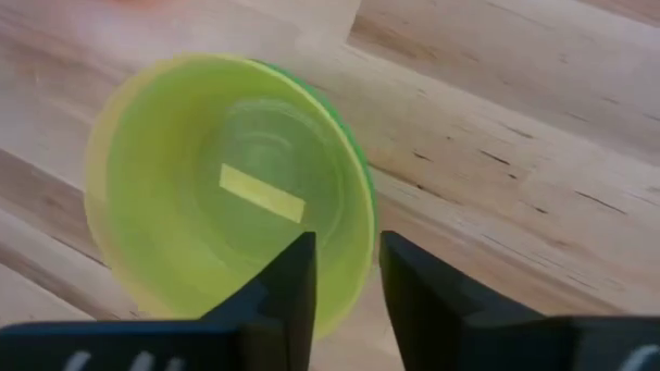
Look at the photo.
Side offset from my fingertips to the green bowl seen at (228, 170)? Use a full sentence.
The left-right offset of the green bowl seen at (228, 170) with respect to the end effector is 2.1 inches left.
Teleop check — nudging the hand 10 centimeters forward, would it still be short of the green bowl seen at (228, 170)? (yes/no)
No
